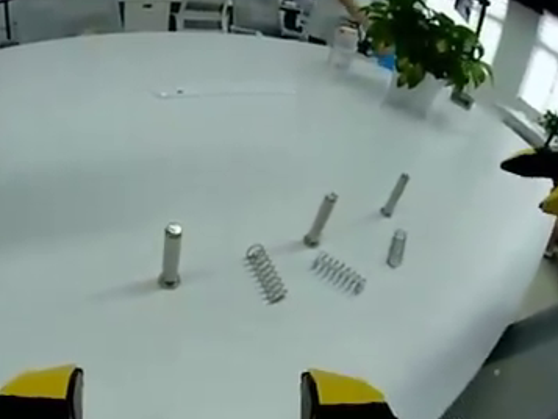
### Range to the spot at [230, 185], in centimetres?
The range from the camera to the spot at [230, 185] is 36.4 cm.

### Tell which is farther away: the spot at [243, 218] or the spot at [266, 132].
Of the spot at [243, 218] and the spot at [266, 132], the more remote from the camera is the spot at [266, 132].

### Who's closer to the camera, the spot at [243, 208] or the spot at [289, 416]?
Weighing the spot at [243, 208] against the spot at [289, 416] for camera distance, the nearer is the spot at [289, 416].

### Is the spot at [296, 189] more than 20 cm from where the picture was taken? Return a boolean.
true

